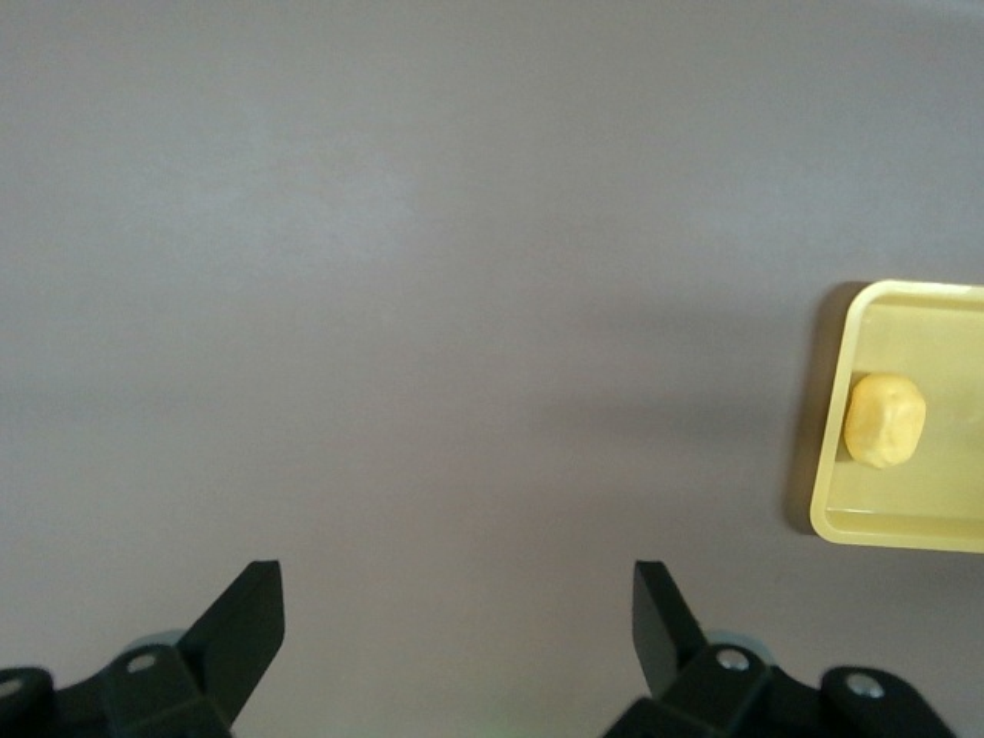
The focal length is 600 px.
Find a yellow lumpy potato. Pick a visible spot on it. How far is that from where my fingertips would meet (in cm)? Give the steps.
Where the fingertips would meet: at (459, 600), depth ≈ 16.4 cm
Yellow lumpy potato: at (886, 411), depth ≈ 55.8 cm
Forward = object depth − fingertip depth = 55.8 − 16.4 = 39.4 cm
Right of the fingertips ≈ 37.8 cm
Down from the fingertips ≈ -2.9 cm
Straight-line distance = √(forward² + right² + down²) = √(39.4² + 37.8² + (-2.9)²) = 54.7 cm
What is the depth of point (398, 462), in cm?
60.5
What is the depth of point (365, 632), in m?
0.639
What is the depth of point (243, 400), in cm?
59.6
